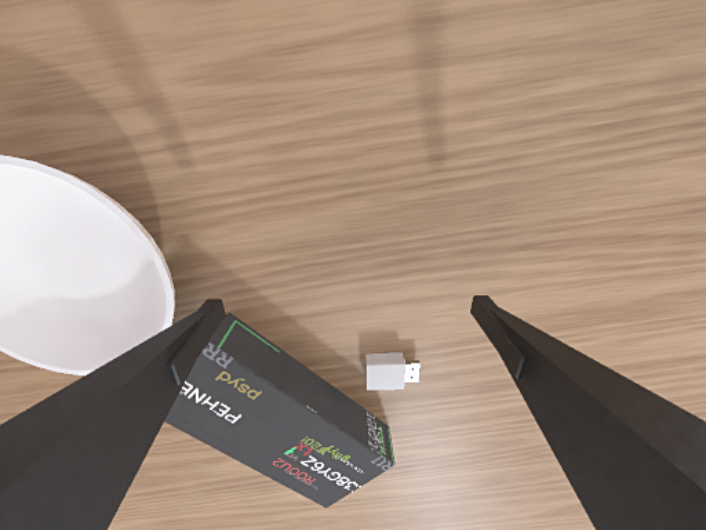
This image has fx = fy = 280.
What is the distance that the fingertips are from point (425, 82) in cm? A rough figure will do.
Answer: Estimated at 10 centimetres.
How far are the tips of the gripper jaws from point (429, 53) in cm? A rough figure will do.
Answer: 10 centimetres.
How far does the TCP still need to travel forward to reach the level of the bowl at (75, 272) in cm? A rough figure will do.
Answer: Approx. 3 centimetres.
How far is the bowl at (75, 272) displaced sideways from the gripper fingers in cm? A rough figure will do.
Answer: Estimate: 13 centimetres left.
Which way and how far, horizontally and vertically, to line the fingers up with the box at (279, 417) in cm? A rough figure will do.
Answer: 4 centimetres left and 7 centimetres down, roughly.
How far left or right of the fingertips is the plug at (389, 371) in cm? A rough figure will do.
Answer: From here, 2 centimetres right.
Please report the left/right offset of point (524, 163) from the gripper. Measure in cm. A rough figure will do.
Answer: Looks like 8 centimetres right.
